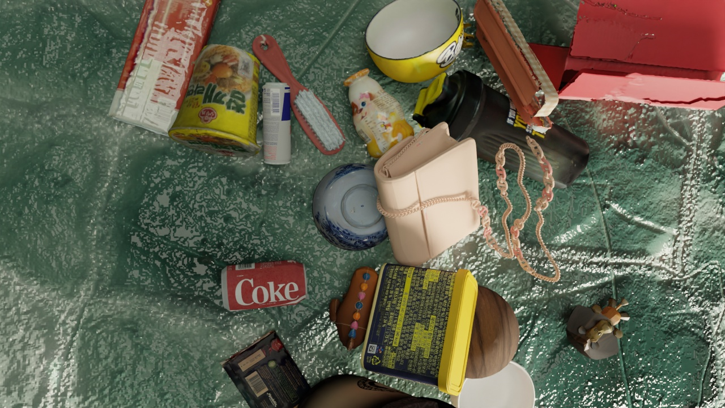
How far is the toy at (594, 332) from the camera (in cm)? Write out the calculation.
Edge pixels: (568, 319), (628, 319)
Physical size ~ 8.1 cm
Apparent size = 628 - 568 = 60 px
Focal length ~ 520 px
Distance from the camera = focal length * physical size / apparent size = 520 * 8.1 / 60 = 70.2 cm
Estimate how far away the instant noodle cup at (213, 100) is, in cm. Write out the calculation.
Edge pixels: (213, 44), (213, 153)
Physical size ~ 12.4 cm
Apparent size = 153 - 44 = 109 px
Distance from the camera = focal length * physical size / apparent size = 520 * 12.4 / 109 = 59.2 cm
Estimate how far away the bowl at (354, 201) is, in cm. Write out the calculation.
Edge pixels: (349, 163), (349, 250)
Physical size ~ 10.7 cm
Apparent size = 250 - 163 = 87 px
Distance from the camera = focal length * physical size / apparent size = 520 * 10.7 / 87 = 64.0 cm
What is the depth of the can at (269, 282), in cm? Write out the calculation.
Edge pixels: (221, 289), (306, 281)
Physical size ~ 10.2 cm
Apparent size = sqrt((306 - 221)**2 + (289 - 281)**2) = 85 px
Distance from the camera = focal length * physical size / apparent size = 520 * 10.2 / 85 = 62.4 cm
